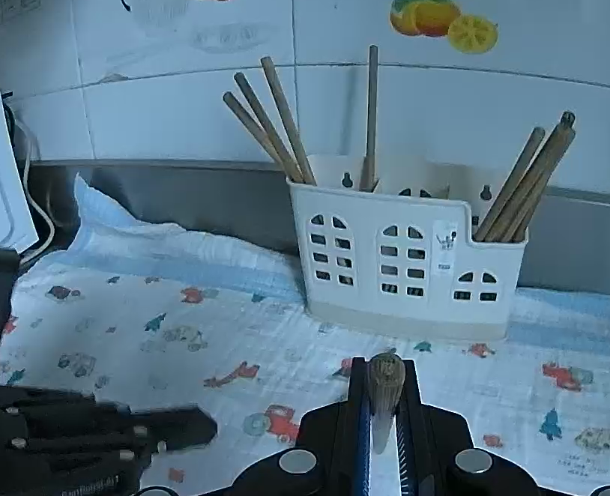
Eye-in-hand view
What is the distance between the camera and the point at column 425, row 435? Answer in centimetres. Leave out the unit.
8.6
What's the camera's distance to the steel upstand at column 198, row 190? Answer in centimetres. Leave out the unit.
54.3
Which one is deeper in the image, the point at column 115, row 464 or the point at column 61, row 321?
point at column 61, row 321
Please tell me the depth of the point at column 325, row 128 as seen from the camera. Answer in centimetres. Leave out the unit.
46.8
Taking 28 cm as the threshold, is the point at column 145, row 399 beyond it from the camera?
Yes.
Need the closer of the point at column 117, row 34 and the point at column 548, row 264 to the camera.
point at column 548, row 264
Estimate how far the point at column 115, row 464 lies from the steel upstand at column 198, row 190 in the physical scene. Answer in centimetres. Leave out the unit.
41.5
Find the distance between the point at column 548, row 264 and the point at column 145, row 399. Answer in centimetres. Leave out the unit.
39.8
